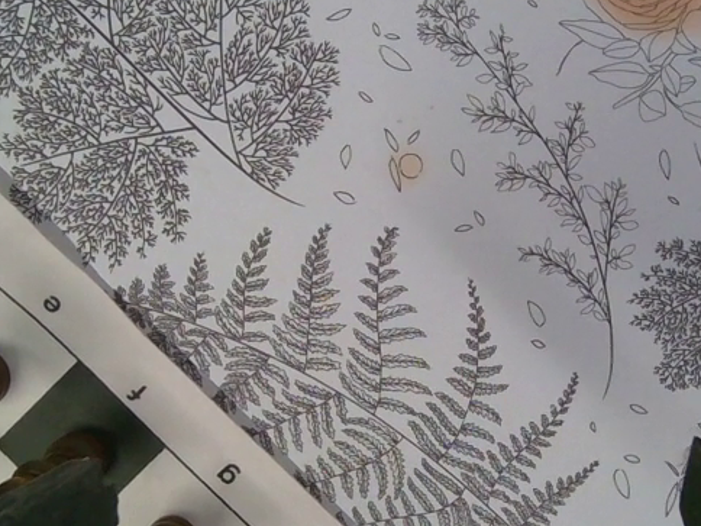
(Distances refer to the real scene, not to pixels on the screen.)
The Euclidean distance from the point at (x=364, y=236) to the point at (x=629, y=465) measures 10.8 cm.
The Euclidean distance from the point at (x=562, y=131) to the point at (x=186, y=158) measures 11.3 cm.
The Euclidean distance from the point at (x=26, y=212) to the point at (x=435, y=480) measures 14.7 cm.
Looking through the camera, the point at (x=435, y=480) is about 18.8 cm away.
